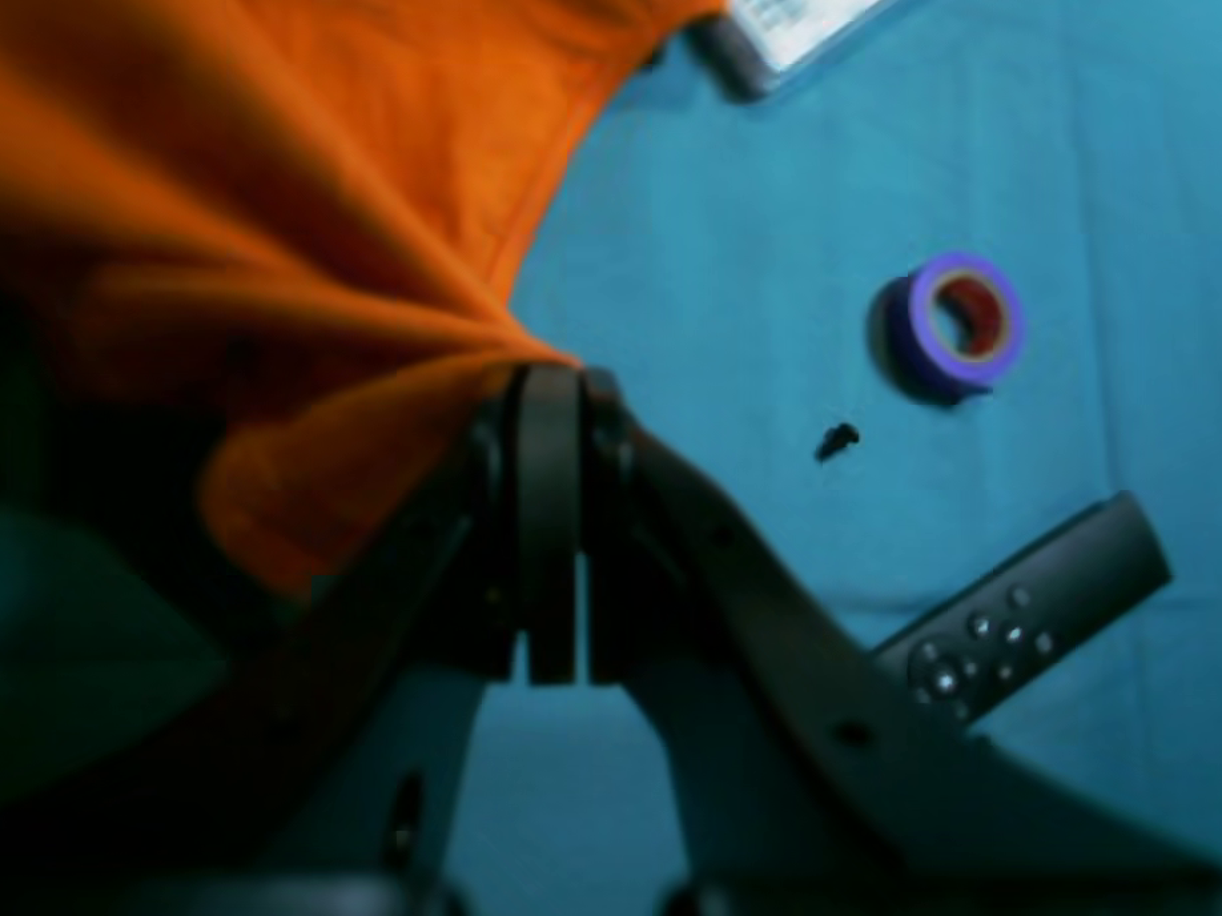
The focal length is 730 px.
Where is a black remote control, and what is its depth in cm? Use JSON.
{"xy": [1026, 623], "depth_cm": 27.0}
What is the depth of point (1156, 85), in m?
0.349
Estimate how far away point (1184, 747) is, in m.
0.296
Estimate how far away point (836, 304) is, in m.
0.281
